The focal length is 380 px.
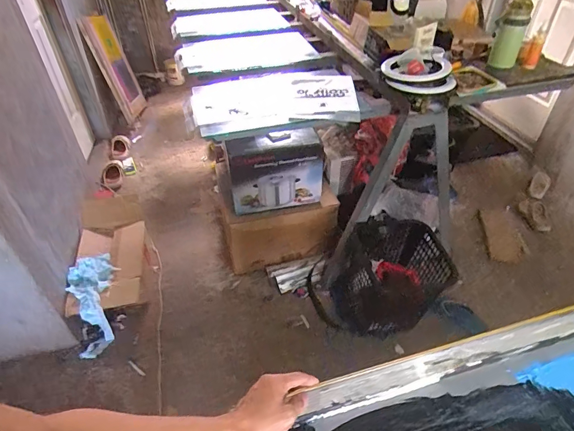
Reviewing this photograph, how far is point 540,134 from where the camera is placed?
241.8cm

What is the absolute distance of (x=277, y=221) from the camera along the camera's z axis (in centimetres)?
181.2

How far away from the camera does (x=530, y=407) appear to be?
549 millimetres

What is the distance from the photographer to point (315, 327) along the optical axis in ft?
5.619

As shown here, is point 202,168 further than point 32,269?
Yes

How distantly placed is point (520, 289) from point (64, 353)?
6.794ft

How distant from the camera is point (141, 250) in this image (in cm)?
187.7

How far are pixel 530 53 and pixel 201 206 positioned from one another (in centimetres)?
174.8

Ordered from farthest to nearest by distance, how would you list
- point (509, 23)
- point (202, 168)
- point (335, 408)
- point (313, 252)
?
point (202, 168) > point (313, 252) > point (509, 23) > point (335, 408)

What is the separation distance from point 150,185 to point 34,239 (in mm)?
1163

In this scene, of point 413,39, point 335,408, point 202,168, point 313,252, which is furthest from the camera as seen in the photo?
point 202,168

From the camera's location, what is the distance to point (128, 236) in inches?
73.80

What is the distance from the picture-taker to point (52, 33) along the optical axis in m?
2.216

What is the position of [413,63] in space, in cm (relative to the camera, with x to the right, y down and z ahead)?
(44.7, -53.6, 134.9)

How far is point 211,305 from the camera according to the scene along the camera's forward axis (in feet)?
5.898

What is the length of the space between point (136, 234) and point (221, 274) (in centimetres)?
46.7

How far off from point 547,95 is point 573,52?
0.246 metres

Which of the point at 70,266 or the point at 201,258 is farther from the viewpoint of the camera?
the point at 201,258

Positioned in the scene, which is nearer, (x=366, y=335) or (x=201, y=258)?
(x=366, y=335)

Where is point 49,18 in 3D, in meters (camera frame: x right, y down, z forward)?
(-1.360, -1.127, 2.189)

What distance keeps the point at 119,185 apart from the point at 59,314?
1080 mm

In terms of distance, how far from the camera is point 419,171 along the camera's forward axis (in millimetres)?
2321

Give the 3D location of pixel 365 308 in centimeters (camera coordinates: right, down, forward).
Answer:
(34.2, 40.8, 167.1)
